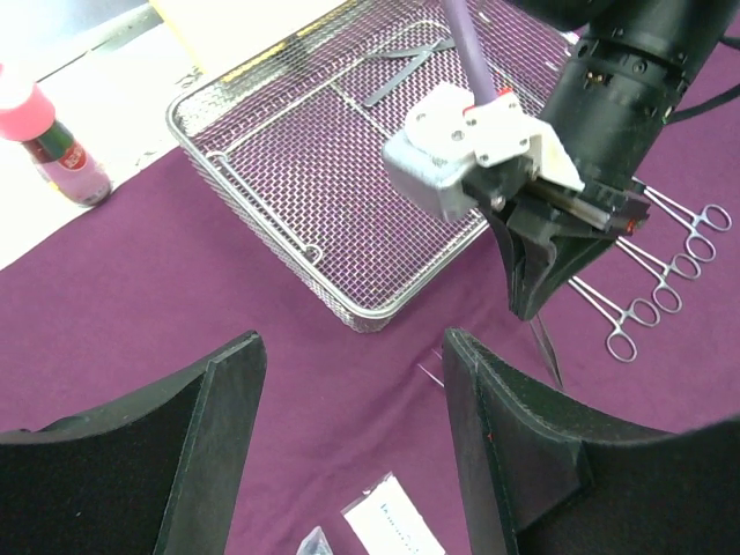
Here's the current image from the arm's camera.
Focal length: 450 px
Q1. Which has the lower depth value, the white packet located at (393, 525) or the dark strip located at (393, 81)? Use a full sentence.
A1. The white packet located at (393, 525) and the dark strip located at (393, 81) differ in depth, and the closer of them is the white packet.

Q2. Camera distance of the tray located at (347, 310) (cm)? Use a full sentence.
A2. The tray located at (347, 310) has a depth from the camera of 31.9 centimetres.

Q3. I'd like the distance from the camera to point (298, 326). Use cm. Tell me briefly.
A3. Point (298, 326) appears at a camera distance of 37.6 centimetres.

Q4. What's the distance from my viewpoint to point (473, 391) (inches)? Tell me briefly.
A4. Point (473, 391) is at a depth of 4.1 inches.

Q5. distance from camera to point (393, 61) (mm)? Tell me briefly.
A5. The range from the camera to point (393, 61) is 482 millimetres.

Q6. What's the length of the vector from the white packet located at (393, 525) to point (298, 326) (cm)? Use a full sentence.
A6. A straight line from the white packet located at (393, 525) to point (298, 326) would be 16.7 centimetres long.

